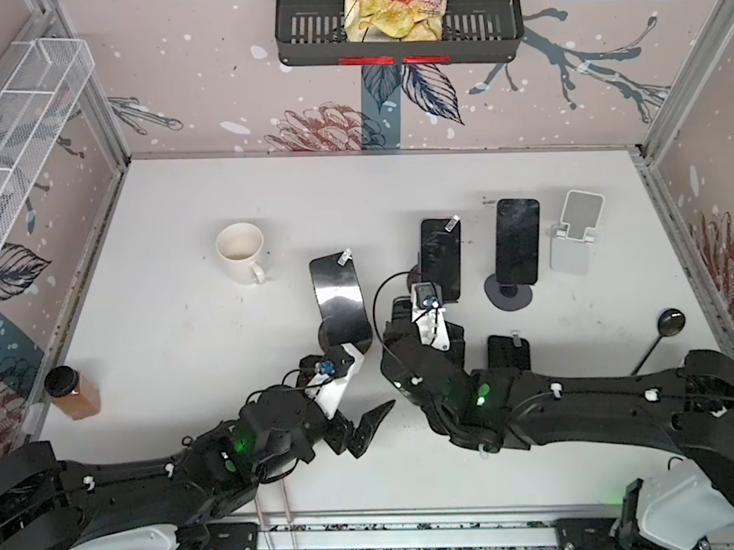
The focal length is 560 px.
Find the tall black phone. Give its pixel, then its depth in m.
(517, 250), 0.943 m
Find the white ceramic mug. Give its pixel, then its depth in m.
(240, 244), 1.002 m
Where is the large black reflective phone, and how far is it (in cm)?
(335, 283), 87.6 cm
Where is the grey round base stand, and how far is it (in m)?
(510, 296), 1.001 m
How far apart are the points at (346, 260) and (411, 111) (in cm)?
44.9
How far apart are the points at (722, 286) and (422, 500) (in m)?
0.703
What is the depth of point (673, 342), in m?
0.943
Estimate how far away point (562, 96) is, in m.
1.186
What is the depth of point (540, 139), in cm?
126.5
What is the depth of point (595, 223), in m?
1.013
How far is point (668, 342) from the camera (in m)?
0.934
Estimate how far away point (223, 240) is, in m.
0.974
